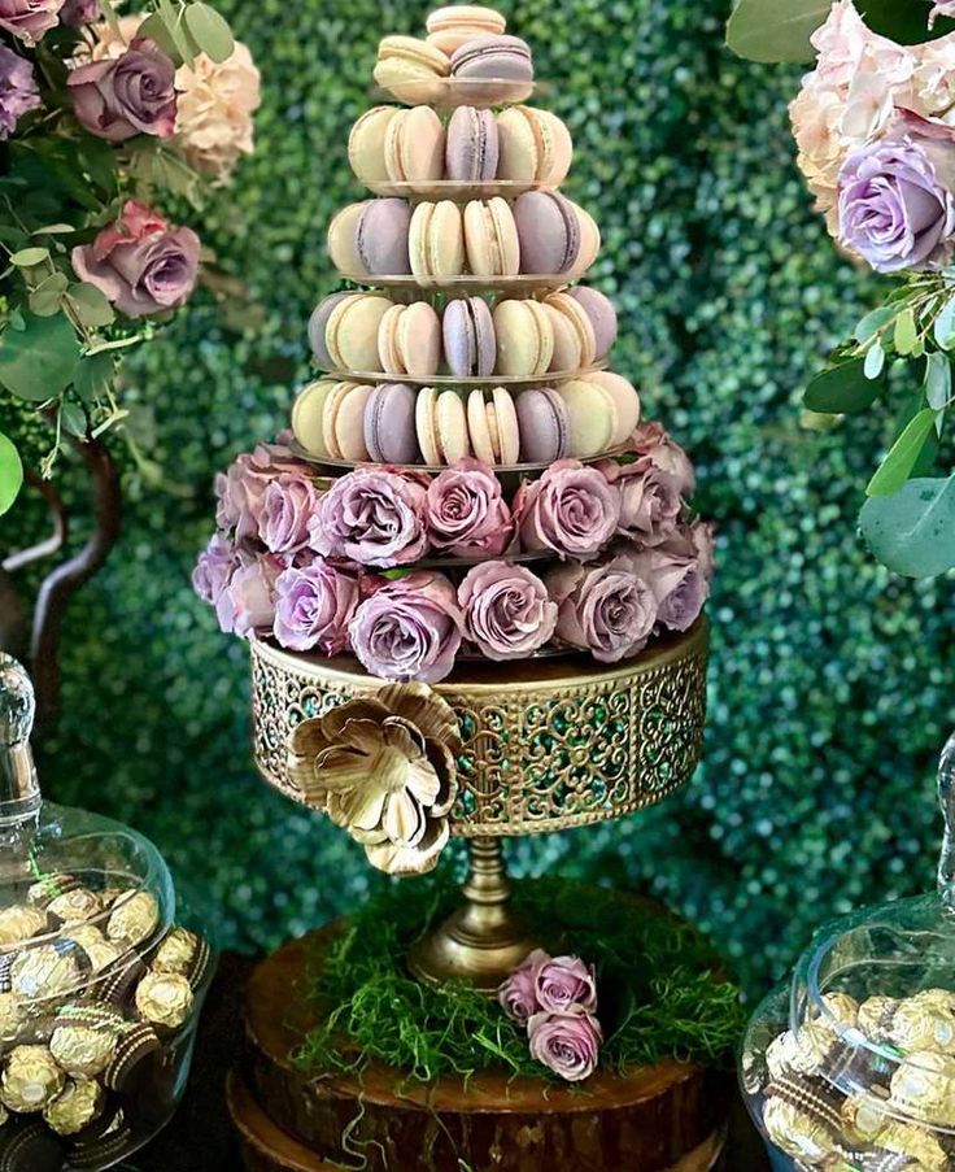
From where the picture was taken, the beige fabric flower ornament at <384, 774> is about one hundred nineteen centimetres away.
The depth at the flower arrangement at <458, 557> is one hundred nineteen centimetres.
The lavender macaron at <469, 338> has a depth from the camera of one hundred nineteen centimetres.
Between the lavender macaron at <469, 338> and the gold cake stand at <513, 762>, the distance is twenty-three centimetres.
